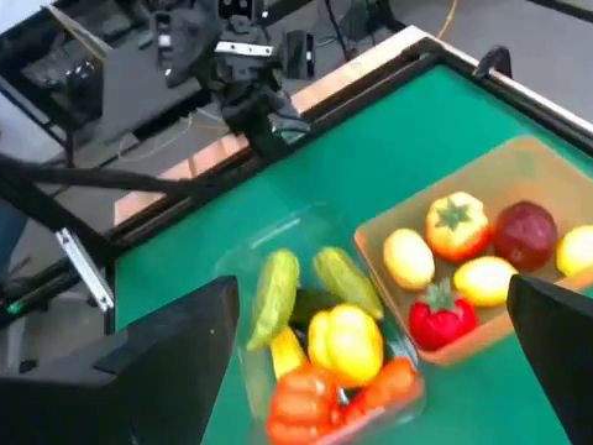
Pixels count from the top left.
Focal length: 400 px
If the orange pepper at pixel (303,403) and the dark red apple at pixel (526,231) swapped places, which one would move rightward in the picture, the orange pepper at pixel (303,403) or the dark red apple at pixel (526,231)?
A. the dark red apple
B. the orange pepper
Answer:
B
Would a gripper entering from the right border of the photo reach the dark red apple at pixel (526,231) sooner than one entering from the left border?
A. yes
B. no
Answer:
A
